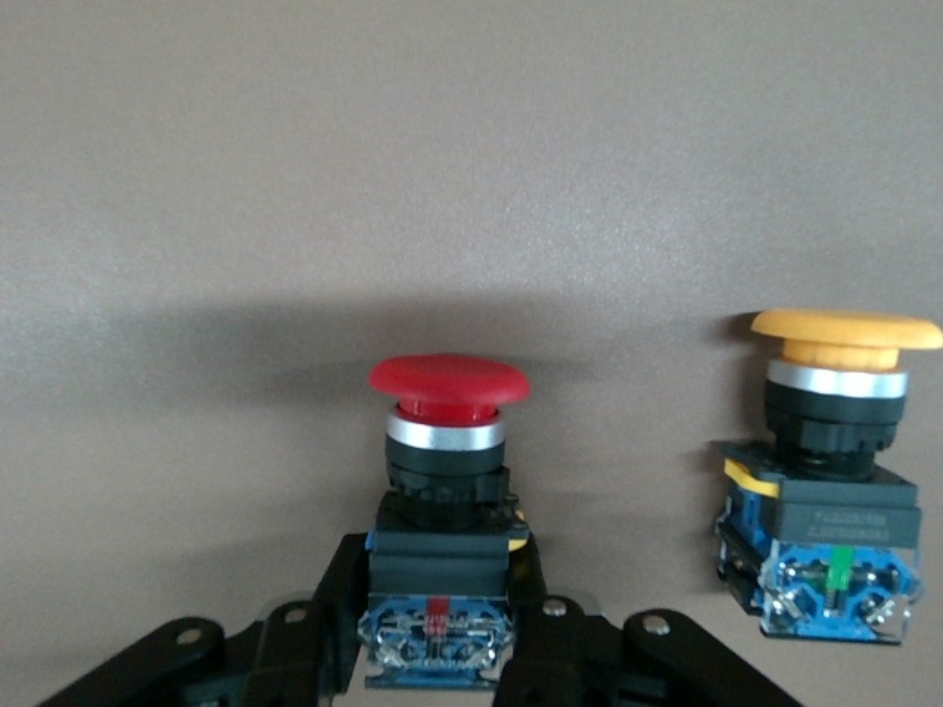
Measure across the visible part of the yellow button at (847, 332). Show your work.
Actual span: about 1.3 cm
Edges: (845, 368), (849, 311)
Apparent span = sqrt((849 - 845)^2 + (368 - 311)^2) = 57 px
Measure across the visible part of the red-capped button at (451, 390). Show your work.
Actual span: about 3.5 cm
Edges: (377, 390), (528, 390)
Apparent span = 528 - 377 = 151 px
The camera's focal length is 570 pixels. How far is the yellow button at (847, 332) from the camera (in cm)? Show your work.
Depth = focal length * actual span / apparent span = 570 * 1.3 / 57 = 13.0 cm
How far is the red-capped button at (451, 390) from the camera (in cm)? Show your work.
Depth = focal length * actual span / apparent span = 570 * 3.5 / 151 = 13.2 cm
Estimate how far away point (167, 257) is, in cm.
15.4
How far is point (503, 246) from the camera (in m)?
0.153
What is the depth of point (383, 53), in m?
0.148
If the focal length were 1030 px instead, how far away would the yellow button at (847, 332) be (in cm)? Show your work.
Depth = focal length * actual span / apparent span = 1030 * 1.3 / 57 = 23.5 cm
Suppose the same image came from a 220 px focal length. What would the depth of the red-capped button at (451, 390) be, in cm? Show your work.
Depth = focal length * actual span / apparent span = 220 * 3.5 / 151 = 5.1 cm
